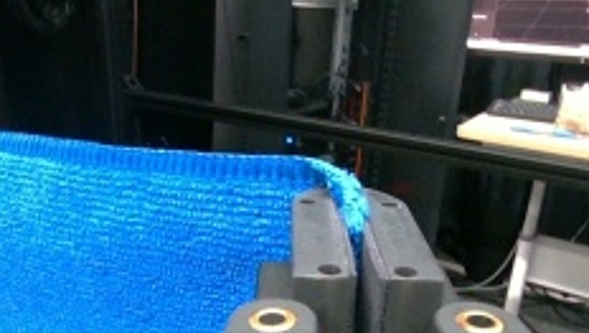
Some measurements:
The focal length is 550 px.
Estimate the real-world distance between the cloth seen at (x=39, y=303) and the surface at (x=443, y=222).
[a] 6.5 feet [b] 3.0 feet [c] 1.4 feet [d] 13.8 feet
a
How much distance lies between the surface at (x=326, y=146) and the surface at (x=501, y=128), point to point?
[a] 3.1 feet [b] 6.0 feet [c] 11.8 feet
a
The cloth seen at (x=39, y=303) and the surface at (x=481, y=181): which one is nearer to the camera?
[a] the surface at (x=481, y=181) [b] the cloth seen at (x=39, y=303)
b
Work out how far the surface at (x=529, y=67) is from the surface at (x=580, y=186).
[a] 1.9 feet [b] 5.4 feet [c] 9.3 feet [d] 3.2 feet
d
